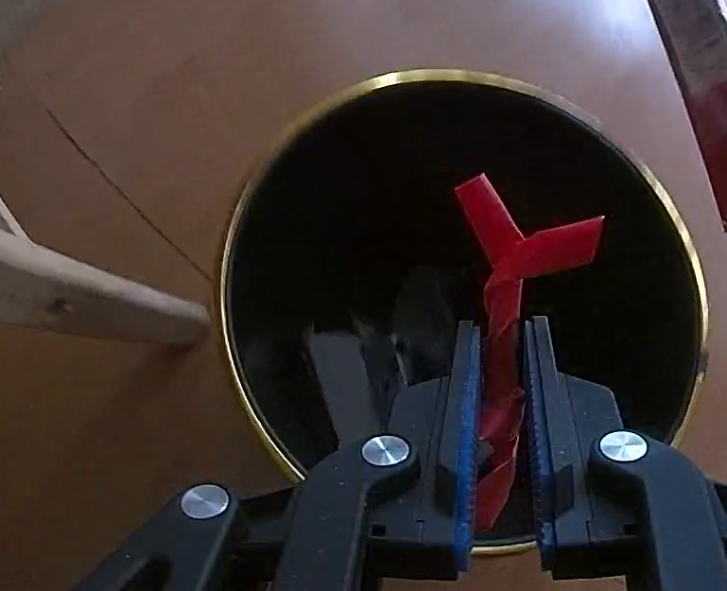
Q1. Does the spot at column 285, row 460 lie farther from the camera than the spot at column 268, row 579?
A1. yep

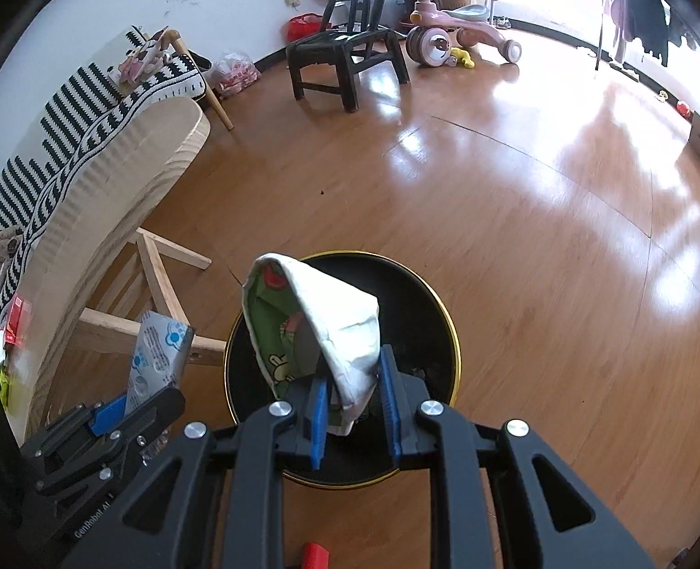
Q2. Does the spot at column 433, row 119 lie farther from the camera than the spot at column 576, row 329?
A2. yep

